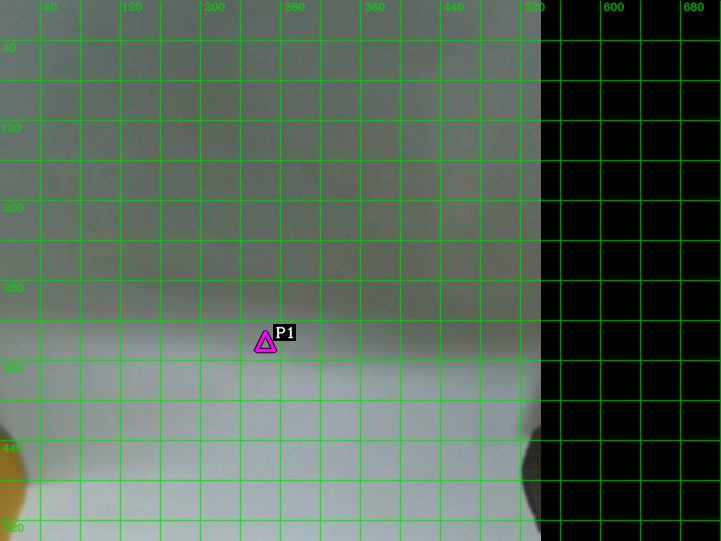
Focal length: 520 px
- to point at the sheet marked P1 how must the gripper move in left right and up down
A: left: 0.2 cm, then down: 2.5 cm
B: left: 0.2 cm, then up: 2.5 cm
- B: left: 0.2 cm, then up: 2.5 cm
